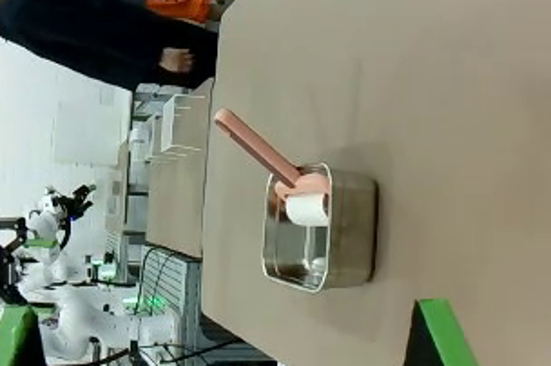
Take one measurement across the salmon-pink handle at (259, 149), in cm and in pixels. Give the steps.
Actual size ~ 10.9 cm
Edges: (216, 112), (296, 181)
Size in the image = sqrt((296 - 216)**2 + (181 - 112)**2) = 106 px
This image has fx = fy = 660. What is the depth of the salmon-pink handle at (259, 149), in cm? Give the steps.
Depth = focal length * actual size / size in the image = 660 * 10.9 / 106 = 67.9 cm
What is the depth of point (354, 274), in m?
0.617
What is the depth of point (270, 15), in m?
1.005
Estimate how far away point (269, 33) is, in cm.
100.9
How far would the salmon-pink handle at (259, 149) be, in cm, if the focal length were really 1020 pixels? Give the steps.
Depth = focal length * actual size / size in the image = 1020 * 10.9 / 106 = 104.9 cm
